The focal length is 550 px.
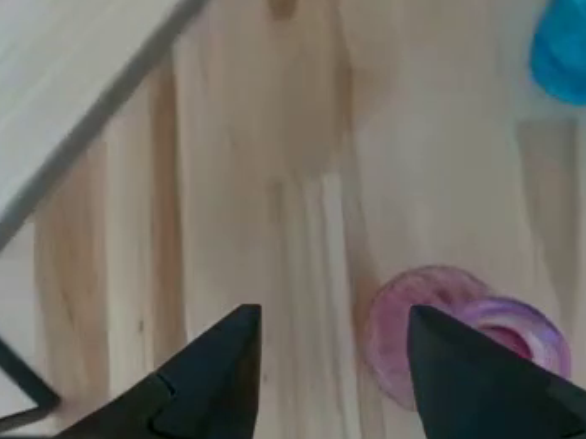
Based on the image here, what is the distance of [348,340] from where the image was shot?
0.279 meters

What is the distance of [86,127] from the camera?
0.528 feet

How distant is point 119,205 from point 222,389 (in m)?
0.255

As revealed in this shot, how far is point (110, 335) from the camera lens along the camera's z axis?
0.968ft

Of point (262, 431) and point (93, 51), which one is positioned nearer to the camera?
point (93, 51)

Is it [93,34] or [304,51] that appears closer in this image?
[93,34]

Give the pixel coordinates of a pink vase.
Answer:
[524, 328]

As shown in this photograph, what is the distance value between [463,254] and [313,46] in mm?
140

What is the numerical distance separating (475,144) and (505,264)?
0.064m

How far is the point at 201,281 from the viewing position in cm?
29.4

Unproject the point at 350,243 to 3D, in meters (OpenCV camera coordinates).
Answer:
(0.030, 0.013, 0.287)

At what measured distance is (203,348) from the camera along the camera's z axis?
82 mm

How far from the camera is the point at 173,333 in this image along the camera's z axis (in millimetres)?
291

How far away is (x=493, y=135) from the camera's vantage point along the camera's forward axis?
0.287m

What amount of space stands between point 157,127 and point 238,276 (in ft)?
0.318

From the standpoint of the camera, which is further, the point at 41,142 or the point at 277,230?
the point at 277,230

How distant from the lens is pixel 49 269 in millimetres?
306

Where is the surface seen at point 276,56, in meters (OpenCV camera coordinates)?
(-0.010, -0.091, 0.309)
